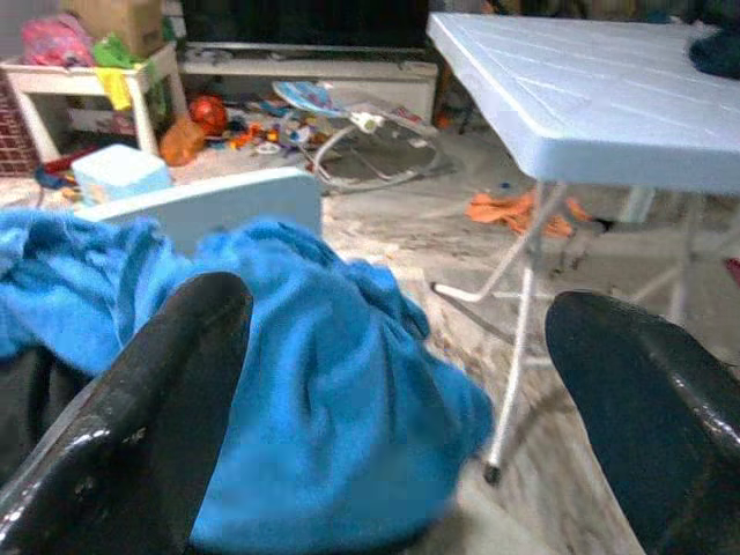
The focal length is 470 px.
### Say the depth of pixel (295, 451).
Approx. 24.3cm

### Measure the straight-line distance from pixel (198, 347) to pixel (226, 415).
Approx. 2.4cm

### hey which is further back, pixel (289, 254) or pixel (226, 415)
Pixel (289, 254)

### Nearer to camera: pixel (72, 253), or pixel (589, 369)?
Pixel (589, 369)

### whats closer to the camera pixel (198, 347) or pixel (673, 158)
Pixel (198, 347)

